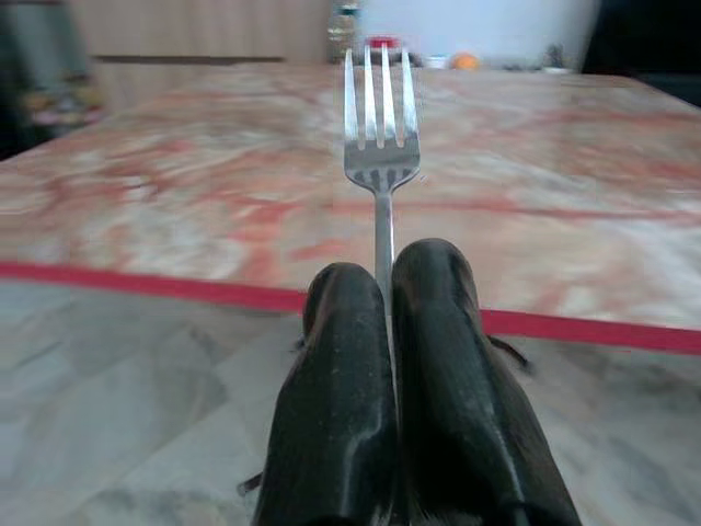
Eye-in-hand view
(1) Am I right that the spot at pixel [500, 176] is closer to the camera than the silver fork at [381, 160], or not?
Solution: No
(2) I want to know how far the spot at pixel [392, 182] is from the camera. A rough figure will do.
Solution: About 13 cm
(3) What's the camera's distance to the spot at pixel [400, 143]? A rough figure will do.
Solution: About 15 cm
